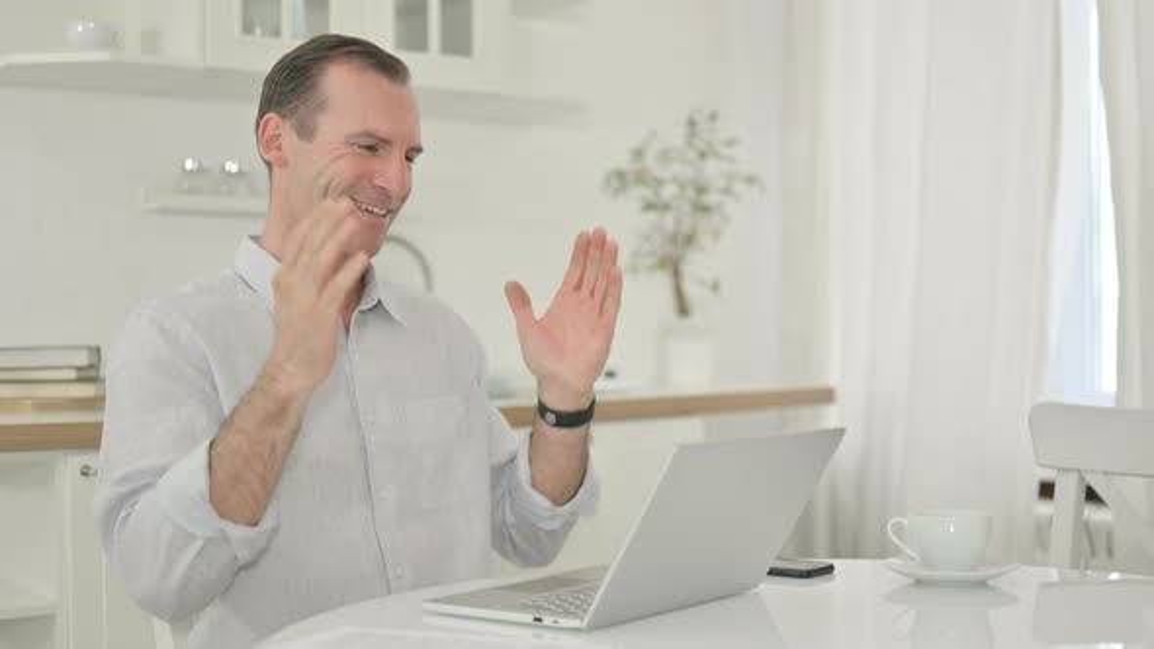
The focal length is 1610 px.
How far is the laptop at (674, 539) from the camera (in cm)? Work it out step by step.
Edges: (424, 603), (807, 502)
Actual size across the view ≈ 34.4 cm
Apparent size = √((807 − 424)² + (603 − 502)²) = 396 px
Distance = focal length × actual size ÷ apparent size = 1610 × 34.4 ÷ 396 = 139.9 cm
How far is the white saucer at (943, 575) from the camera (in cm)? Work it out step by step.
Edges: (885, 561), (1016, 569)
Actual size across the view ≈ 13.1 cm
Apparent size = √((1016 − 885)² + (569 − 561)²) = 131 px
Distance = focal length × actual size ÷ apparent size = 1610 × 13.1 ÷ 131 = 161.0 cm
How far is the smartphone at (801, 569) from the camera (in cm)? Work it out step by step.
Edges: (769, 568), (834, 568)
Actual size across the view ≈ 6.7 cm
Apparent size = 834 − 769 = 65 px
Distance = focal length × actual size ÷ apparent size = 1610 × 6.7 ÷ 65 = 166.0 cm
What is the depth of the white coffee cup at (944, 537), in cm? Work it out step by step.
Edges: (885, 533), (990, 529)
Actual size across the view ≈ 10.6 cm
Apparent size = √((990 − 885)² + (533 − 529)²) = 105 px
Distance = focal length × actual size ÷ apparent size = 1610 × 10.6 ÷ 105 = 162.5 cm
